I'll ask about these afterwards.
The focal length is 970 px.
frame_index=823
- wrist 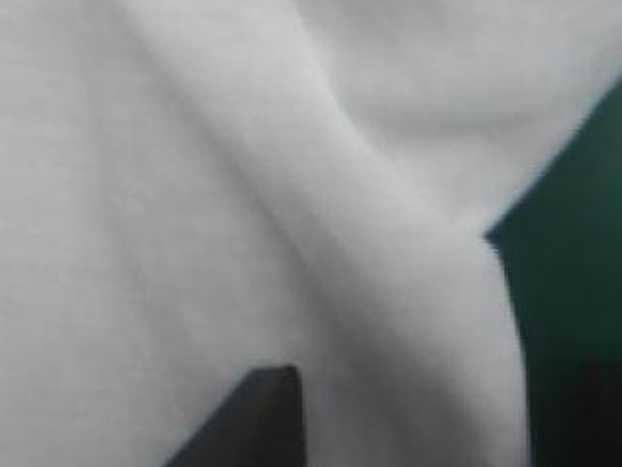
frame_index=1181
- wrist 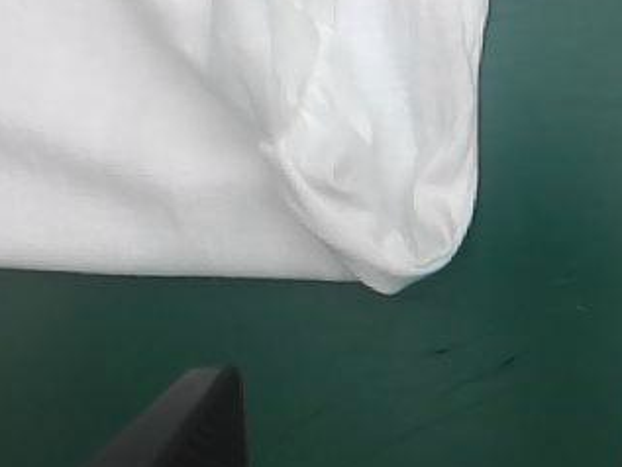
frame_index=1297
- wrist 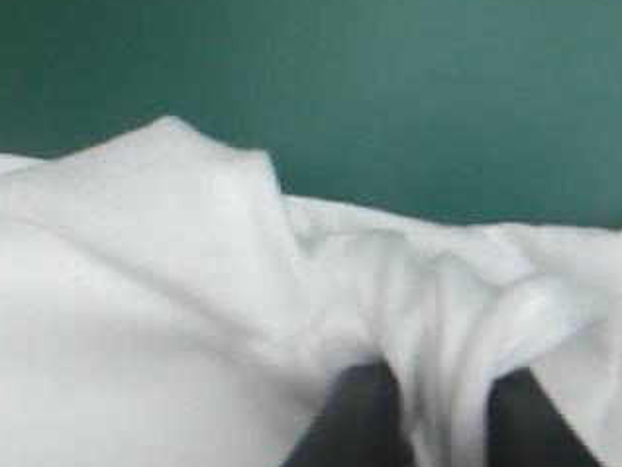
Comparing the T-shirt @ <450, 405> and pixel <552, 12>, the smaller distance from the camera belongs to the T-shirt @ <450, 405>.
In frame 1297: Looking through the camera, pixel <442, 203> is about 15.7 cm away.
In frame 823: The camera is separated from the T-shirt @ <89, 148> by 12.6 cm.
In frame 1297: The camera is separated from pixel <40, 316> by 14.2 cm.
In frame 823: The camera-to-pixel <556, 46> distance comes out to 8.9 cm.
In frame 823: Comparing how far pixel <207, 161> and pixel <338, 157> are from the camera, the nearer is pixel <338, 157>.
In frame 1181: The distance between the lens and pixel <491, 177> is 27.3 cm.
